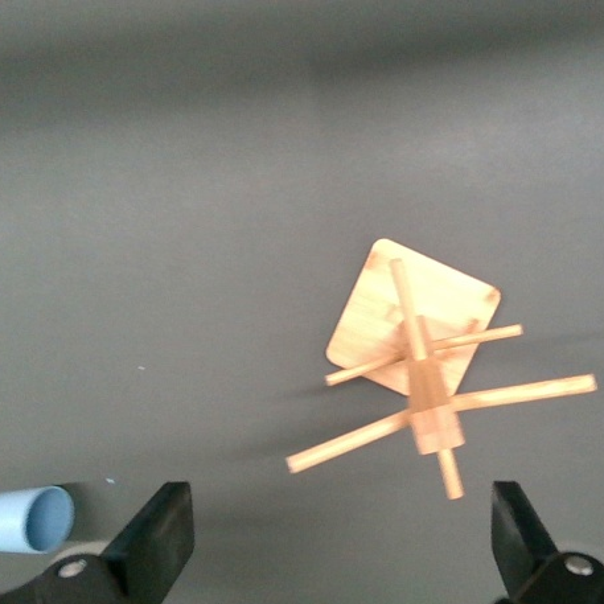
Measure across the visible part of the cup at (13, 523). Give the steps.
Actual size ≈ 6.9 cm
Edge pixels: (13, 492), (13, 551)
Size in the image = 551 - 492 = 59 px
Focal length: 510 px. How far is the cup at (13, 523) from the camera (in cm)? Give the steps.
Depth = focal length × actual size / size in the image = 510 × 6.9 / 59 = 59.6 cm
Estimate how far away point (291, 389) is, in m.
0.638
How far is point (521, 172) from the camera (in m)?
0.589
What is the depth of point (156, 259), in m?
0.625
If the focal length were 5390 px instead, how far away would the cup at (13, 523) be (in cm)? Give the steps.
Depth = focal length × actual size / size in the image = 5390 × 6.9 / 59 = 630.4 cm
